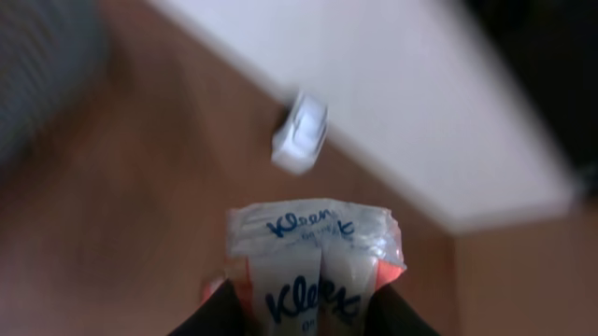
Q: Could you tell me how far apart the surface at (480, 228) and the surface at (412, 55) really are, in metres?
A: 0.782 m
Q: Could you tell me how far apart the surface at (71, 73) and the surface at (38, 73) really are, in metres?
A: 0.038 m
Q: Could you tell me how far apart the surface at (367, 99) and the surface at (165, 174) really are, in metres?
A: 0.448 m
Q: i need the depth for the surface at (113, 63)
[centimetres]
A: 49.7 cm
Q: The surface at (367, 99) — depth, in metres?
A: 0.684 m
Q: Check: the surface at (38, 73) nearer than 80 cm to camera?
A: yes
